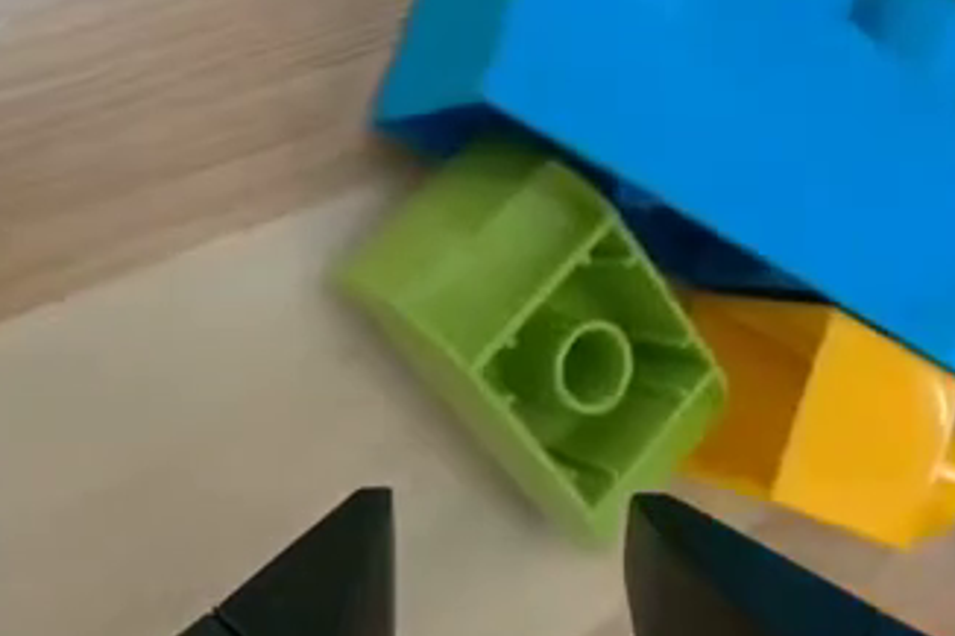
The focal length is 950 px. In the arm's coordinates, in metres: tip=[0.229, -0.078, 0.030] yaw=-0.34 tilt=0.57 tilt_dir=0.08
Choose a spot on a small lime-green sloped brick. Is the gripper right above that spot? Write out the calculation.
Small lime-green sloped brick: pixel (549, 364)
Going straight down, the gripper lands at: (362, 463)
Error right in the picture: about 0.016 m
Error up in the picture: about 0.016 m
Picture right, in the arm's axes = (cos(yaw), sin(yaw)) = (cos(-0.34), sin(-0.34)) = (0.943, -0.333)
Picture up, in the arm's axes = (-sin(yaw), cos(yaw)) = (0.333, 0.943)
Move = error right * picture right + error up * picture up = 0.016 * (0.943, -0.333) + 0.016 * (0.333, 0.943) = (0.020, 0.010) m
New position = tip + move = (0.229, -0.078) + (0.020, 0.010) = (0.249, -0.068) m
Length of the move = sqrt(0.020^2 + 0.010^2) = 0.022 m
Lined up (within 0.02 m)? 0.022 >= 0.02, so no
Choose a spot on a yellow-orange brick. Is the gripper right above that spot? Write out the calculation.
Yellow-orange brick: pixel (842, 435)
Going straight down, the gripper lands at: (362, 463)
Error right in the picture: about 0.067 m
Error up in the picture: about 0.003 m
Picture right, in the arm's axes = (cos(yaw), sin(yaw)) = (cos(-0.34), sin(-0.34)) = (0.943, -0.333)
Picture up, in the arm's axes = (-sin(yaw), cos(yaw)) = (0.333, 0.943)
Move = error right * picture right + error up * picture up = 0.067 * (0.943, -0.333) + 0.003 * (0.333, 0.943) = (0.064, -0.019) m
New position = tip + move = (0.229, -0.078) + (0.064, -0.019) = (0.293, -0.097) m
Length of the move = sqrt(0.064^2 + (-0.019)^2) = 0.067 m
Lined up (within 0.02 m)? 0.067 >= 0.02, so no
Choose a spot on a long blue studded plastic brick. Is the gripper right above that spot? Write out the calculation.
Long blue studded plastic brick: pixel (754, 95)
Going straight down, the gripper lands at: (362, 463)
Error right in the picture: about 0.045 m
Error up in the picture: about 0.054 m
Picture right, in the arm's axes = (cos(yaw), sin(yaw)) = (cos(-0.34), sin(-0.34)) = (0.943, -0.333)
Picture up, in the arm's axes = (-sin(yaw), cos(yaw)) = (0.333, 0.943)
Move = error right * picture right + error up * picture up = 0.045 * (0.943, -0.333) + 0.054 * (0.333, 0.943) = (0.060, 0.036) m
New position = tip + move = (0.229, -0.078) + (0.060, 0.036) = (0.289, -0.042) m
Length of the move = sqrt(0.060^2 + 0.036^2) = 0.070 m
Lined up (within 0.02 m)? 0.070 >= 0.02, so no
